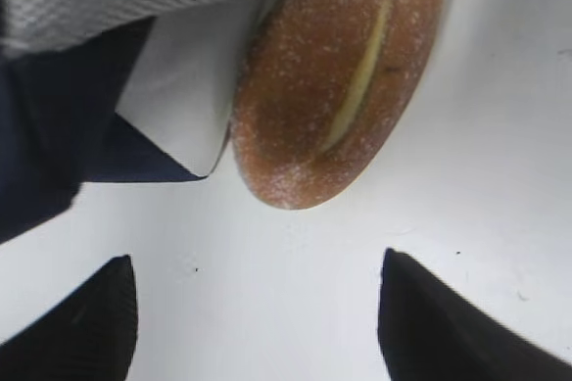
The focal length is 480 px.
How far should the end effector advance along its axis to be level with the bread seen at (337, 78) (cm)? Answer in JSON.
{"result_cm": 7.2}

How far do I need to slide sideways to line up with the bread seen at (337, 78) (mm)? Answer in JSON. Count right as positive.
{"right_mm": 30}

